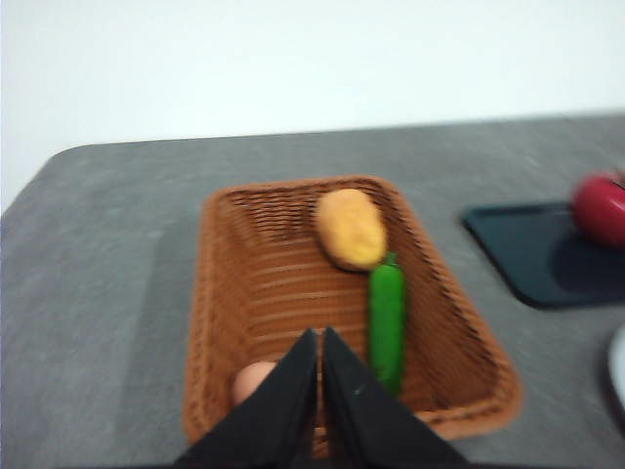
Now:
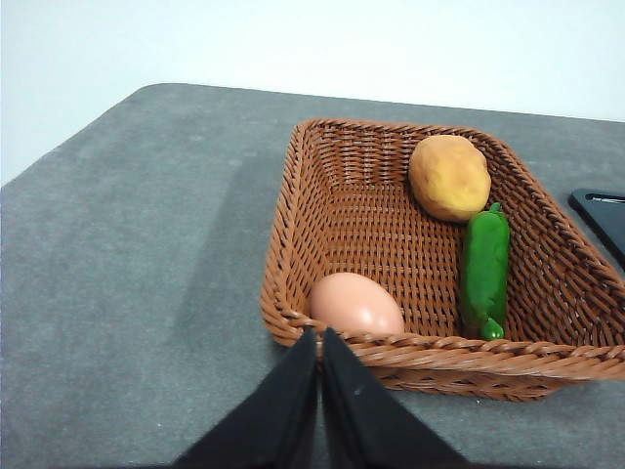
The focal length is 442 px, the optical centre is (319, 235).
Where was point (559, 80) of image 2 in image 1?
[449, 93]
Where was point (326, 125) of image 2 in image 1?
[233, 194]
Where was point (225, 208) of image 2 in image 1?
[150, 290]
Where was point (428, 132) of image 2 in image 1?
[327, 184]
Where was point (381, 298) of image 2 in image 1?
hidden
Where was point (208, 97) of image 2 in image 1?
[121, 156]
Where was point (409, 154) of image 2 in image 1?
[315, 208]
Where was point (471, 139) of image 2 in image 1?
[366, 186]
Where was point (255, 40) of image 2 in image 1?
[159, 94]
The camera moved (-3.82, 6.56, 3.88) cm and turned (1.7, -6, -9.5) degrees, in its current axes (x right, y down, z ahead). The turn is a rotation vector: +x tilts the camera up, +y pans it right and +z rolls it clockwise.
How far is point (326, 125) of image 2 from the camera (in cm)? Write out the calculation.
In image 1: (233, 194)
Lens distortion: small
Corrected for the turn = (233, 194) rotated by (-1.7, 6, 9.5) degrees = (287, 198)
Parallax in y = 198 - 125 = 73 px
Pixels from centre = 198 - 235 = -37 px
Depth = (focal length * move down - pixels from centre * move ahead) / parallax = (442 * 6.56 - (-37) * 3.88) / 73 = (2899.52 - (-143.56)) / 73 = 3043.08 / 73 = 41.7 cm
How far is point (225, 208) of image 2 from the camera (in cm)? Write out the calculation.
In image 1: (150, 290)
Lens distortion: small
Corrected for the turn = (150, 290) rotated by (-1.7, 6, 9.5) degrees = (193, 277)
Parallax in y = 277 - 208 = 69 px
Pixels from centre = 277 - 235 = 42 px
Depth = (focal length * move down - pixels from centre * move ahead) / parallax = (442 * 6.56 - 42 * 3.88) / 69 = (2899.52 - 162.96) / 69 = 2736.56 / 69 = 39.7 cm
